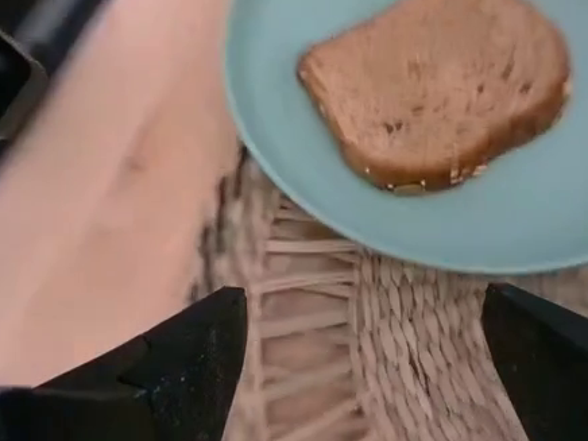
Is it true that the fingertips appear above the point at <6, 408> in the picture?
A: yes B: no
A: yes
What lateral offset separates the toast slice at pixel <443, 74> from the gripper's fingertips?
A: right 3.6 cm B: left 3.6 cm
A: right 3.6 cm
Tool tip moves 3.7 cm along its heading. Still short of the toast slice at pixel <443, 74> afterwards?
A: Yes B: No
A: Yes
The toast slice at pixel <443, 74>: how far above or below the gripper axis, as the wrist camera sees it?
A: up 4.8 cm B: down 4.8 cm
A: up 4.8 cm
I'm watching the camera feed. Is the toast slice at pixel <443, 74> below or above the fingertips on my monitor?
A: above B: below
A: above
